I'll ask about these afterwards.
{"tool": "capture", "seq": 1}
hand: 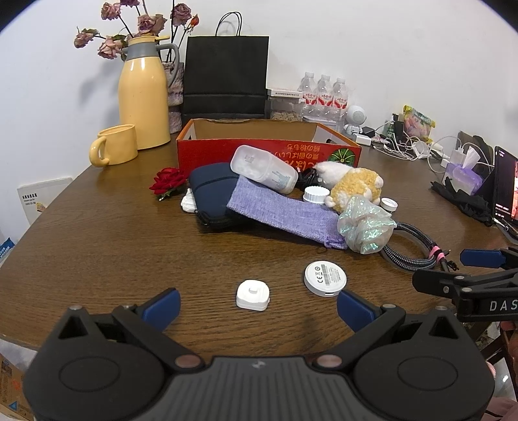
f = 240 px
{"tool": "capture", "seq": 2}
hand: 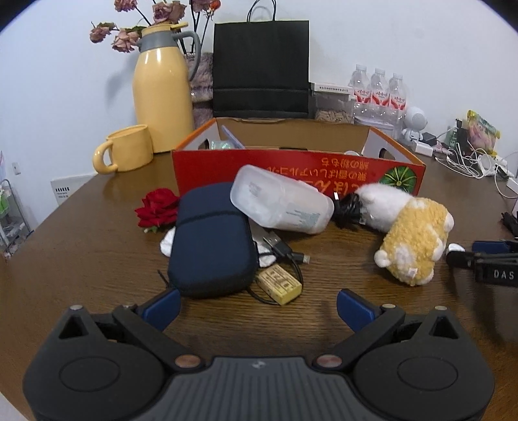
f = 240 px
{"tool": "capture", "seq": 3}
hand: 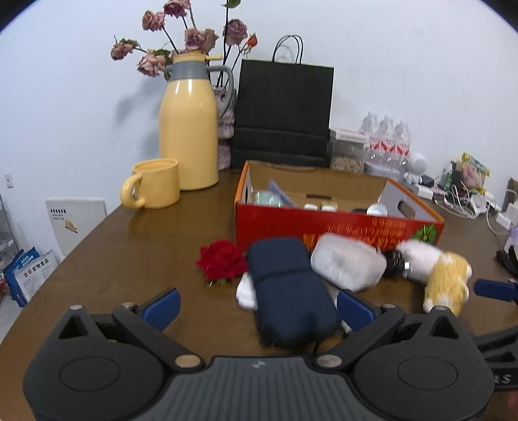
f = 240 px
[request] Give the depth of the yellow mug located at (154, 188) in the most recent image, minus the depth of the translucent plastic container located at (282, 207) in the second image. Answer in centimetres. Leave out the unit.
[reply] 21.8
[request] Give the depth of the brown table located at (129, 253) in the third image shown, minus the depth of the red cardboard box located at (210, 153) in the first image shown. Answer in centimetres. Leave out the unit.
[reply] -6.1
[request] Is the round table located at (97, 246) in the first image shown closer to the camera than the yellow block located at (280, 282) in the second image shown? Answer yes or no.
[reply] No.
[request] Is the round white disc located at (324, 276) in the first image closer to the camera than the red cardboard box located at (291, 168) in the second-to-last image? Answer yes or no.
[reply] Yes.
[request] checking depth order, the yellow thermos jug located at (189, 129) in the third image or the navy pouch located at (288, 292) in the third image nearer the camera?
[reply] navy pouch
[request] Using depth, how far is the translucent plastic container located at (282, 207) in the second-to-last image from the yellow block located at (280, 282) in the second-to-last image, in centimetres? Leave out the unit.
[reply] 6.0
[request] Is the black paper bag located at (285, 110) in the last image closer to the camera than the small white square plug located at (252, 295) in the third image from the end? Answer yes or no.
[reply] No.
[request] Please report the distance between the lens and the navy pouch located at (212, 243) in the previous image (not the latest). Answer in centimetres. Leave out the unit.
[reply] 19.1
